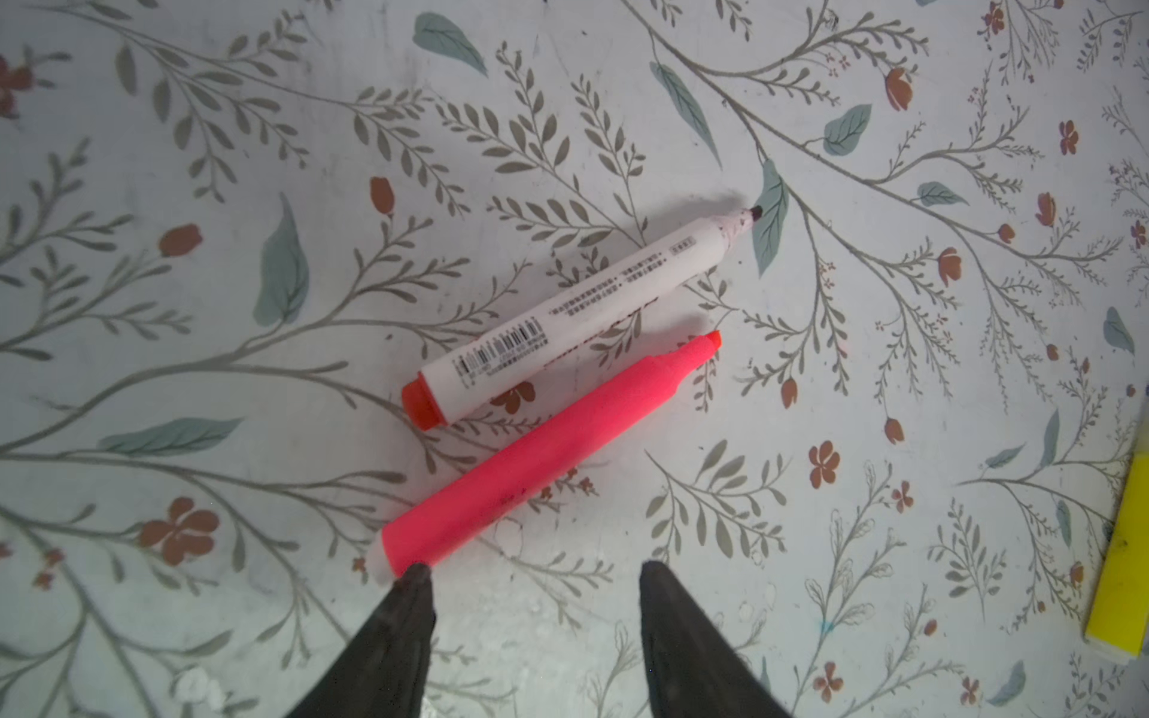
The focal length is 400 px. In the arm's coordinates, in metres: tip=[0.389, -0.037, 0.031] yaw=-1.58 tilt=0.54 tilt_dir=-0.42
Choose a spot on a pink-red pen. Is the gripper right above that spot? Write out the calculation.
Pink-red pen: pixel (547, 447)
Spot straight below the gripper: (514, 534)
Offset right in the picture: about 0.008 m
Offset up in the picture: about 0.026 m
Picture right, in the arm's axes = (cos(yaw), sin(yaw)) = (cos(-1.58), sin(-1.58)) = (-0.009, -1.000)
Picture up, in the arm's axes = (-sin(yaw), cos(yaw)) = (1.000, -0.009)
Move = offset right * picture right + offset up * picture up = 0.008 * (-0.009, -1.000) + 0.026 * (1.000, -0.009) = (0.026, -0.008) m
Target = tip + move = (0.389, -0.037) + (0.026, -0.008) = (0.415, -0.045) m
Distance to move = sqrt(0.026^2 + (-0.008)^2) = 0.027 m
Lined up (within 0.02 m)? 0.027 >= 0.02, so no
